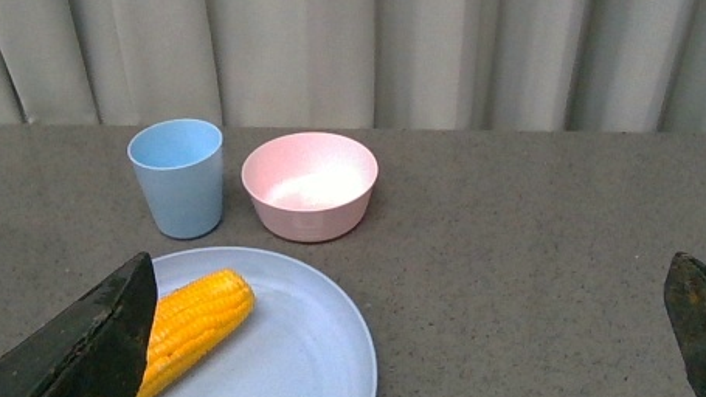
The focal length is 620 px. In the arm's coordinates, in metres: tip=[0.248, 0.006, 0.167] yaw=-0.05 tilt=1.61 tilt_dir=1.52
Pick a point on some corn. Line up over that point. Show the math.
Corn: at (197, 315)
Spot straight below the gripper: below the picture
Gap right in the picture ≈ -0.112 m
Gap up in the picture ≈ 0.220 m
Picture right, in the arm's axes = (cos(yaw), sin(yaw)) = (cos(-0.05), sin(-0.05)) = (0.999, -0.050)
Picture up, in the arm's axes = (-sin(yaw), cos(yaw)) = (0.050, 0.999)
Move = gap right × picture right + gap up × picture up = -0.112 × (0.999, -0.050) + 0.220 × (0.050, 0.999) = (-0.101, 0.225) m
Target = tip + move = (0.248, 0.006) + (-0.101, 0.225) = (0.147, 0.231) m
Distance to move = √((-0.101)² + 0.225²) = 0.247 m
Lined up before the move (within 0.02 m)? 0.247 ≥ 0.02, so no
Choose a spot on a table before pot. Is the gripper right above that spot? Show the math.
Table before pot: at (505, 262)
Spot straight below the gripper: below the picture
Gap right in the picture ≈ 0.112 m
Gap up in the picture ≈ 0.318 m
Picture right, in the arm's axes = (cos(yaw), sin(yaw)) = (cos(-0.05), sin(-0.05)) = (0.999, -0.050)
Picture up, in the arm's axes = (-sin(yaw), cos(yaw)) = (0.050, 0.999)
Move = gap right × picture right + gap up × picture up = 0.112 × (0.999, -0.050) + 0.318 × (0.050, 0.999) = (0.128, 0.312) m
Target = tip + move = (0.248, 0.006) + (0.128, 0.312) = (0.376, 0.318) m
Distance to move = √(0.128² + 0.312²) = 0.337 m
Lined up (within 0.02 m)? 0.337 ≥ 0.02, so no
